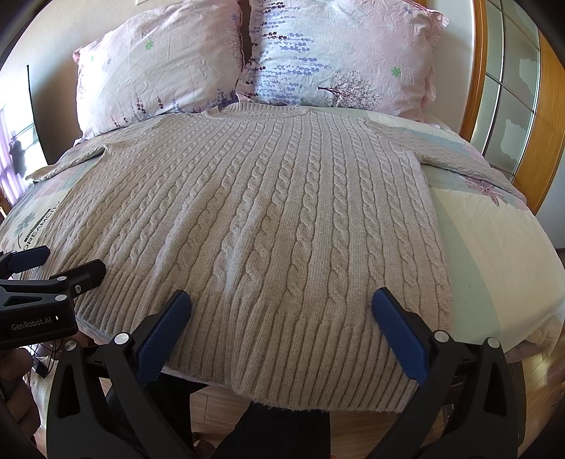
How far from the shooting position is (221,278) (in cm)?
11.8

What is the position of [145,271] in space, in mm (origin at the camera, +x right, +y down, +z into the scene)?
(-88, 27, 118)

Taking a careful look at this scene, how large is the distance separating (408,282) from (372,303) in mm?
30

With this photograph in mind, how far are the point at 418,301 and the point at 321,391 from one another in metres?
0.072

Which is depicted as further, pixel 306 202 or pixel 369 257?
pixel 306 202

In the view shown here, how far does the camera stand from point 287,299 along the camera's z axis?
10.9cm

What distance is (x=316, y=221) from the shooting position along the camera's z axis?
15.2 cm

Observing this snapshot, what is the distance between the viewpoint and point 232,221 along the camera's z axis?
150 mm

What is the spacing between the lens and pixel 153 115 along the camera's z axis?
1.372 ft

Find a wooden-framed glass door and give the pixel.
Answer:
(511,105)

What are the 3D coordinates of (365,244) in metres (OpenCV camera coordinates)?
(0.054, 0.010, 0.135)

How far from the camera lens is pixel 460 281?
115 mm

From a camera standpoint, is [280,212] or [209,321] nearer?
[209,321]

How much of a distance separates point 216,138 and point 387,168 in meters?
0.227

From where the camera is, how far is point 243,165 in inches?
8.33

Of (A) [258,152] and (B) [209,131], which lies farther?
(B) [209,131]

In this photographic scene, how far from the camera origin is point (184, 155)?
0.240 metres

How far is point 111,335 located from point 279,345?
0.322 feet
